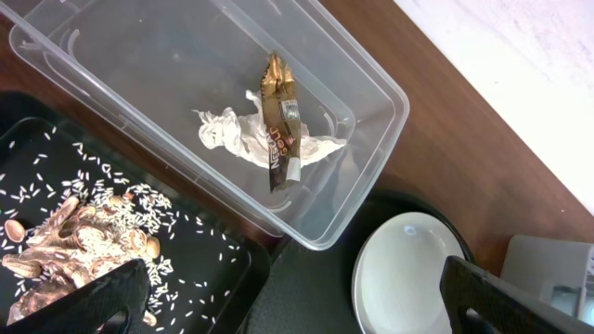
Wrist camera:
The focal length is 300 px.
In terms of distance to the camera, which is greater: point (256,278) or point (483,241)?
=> point (483,241)
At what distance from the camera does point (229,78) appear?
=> 34 cm
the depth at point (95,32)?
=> 29 cm
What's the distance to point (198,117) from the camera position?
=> 32 cm
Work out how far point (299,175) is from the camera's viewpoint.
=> 28 cm
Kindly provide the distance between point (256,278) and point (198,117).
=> 18 cm
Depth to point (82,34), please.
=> 28 cm
